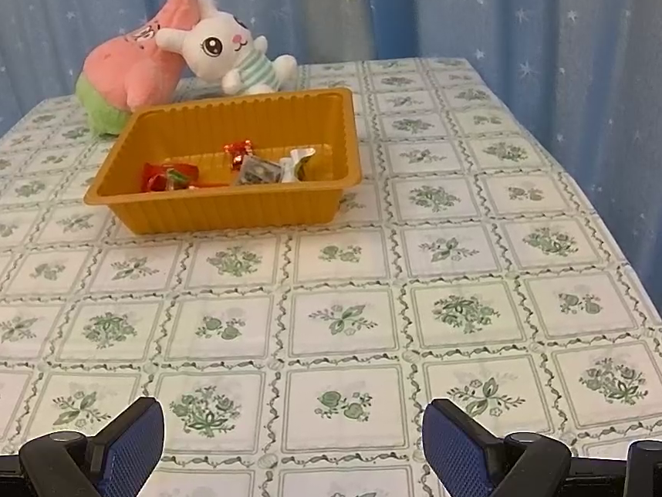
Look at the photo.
Operator: Depth to the tray located at (279, 121), please. (Unit: cm)
Robot: 68.4 cm
Operator: Quick check: width of the tray located at (279, 121)? (Unit: cm)
Robot: 27.2 cm
